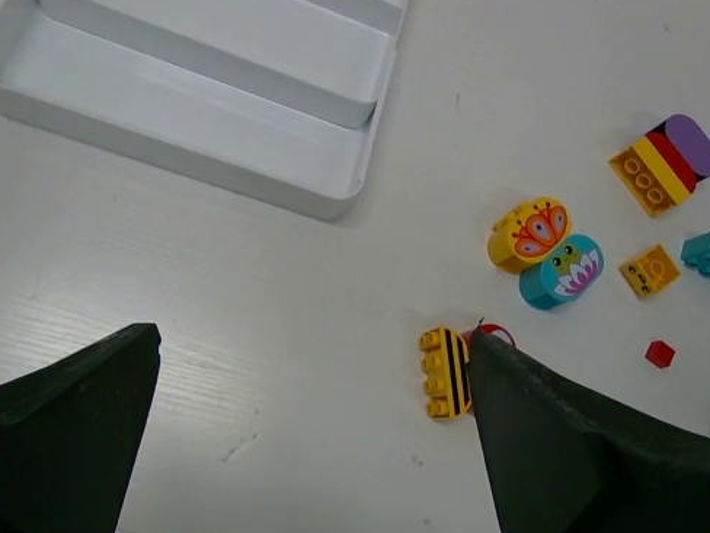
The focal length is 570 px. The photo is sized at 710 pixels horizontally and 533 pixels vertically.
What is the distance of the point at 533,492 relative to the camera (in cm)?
10.1

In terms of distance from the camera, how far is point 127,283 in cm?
37.9

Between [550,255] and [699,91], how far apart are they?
285 mm

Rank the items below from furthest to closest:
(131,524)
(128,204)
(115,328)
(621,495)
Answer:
(128,204)
(115,328)
(131,524)
(621,495)

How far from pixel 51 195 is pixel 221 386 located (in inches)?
6.86

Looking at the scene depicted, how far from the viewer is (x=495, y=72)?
511 mm

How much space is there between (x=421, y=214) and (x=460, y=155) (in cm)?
6.7

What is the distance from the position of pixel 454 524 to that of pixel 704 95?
476mm

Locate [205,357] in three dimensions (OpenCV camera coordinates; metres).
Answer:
(-0.100, 0.061, 0.380)

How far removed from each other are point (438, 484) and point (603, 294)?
210 millimetres

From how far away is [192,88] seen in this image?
427 millimetres

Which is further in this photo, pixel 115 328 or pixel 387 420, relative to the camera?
pixel 387 420

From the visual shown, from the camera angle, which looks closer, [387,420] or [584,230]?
[387,420]

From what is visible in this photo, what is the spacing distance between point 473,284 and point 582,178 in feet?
0.494

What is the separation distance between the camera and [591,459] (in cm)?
7.9

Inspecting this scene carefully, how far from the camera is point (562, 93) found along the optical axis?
0.524m

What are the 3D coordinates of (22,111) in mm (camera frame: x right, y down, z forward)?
(-225, -105, 378)

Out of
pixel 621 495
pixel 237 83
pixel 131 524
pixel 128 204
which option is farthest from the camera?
pixel 237 83

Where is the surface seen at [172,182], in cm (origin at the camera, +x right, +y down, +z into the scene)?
(-13.1, -6.0, 40.6)

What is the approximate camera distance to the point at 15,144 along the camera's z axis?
1.258 ft

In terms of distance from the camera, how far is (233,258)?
1.321ft

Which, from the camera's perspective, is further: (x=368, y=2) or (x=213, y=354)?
(x=368, y=2)

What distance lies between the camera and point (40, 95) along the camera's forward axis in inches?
15.50
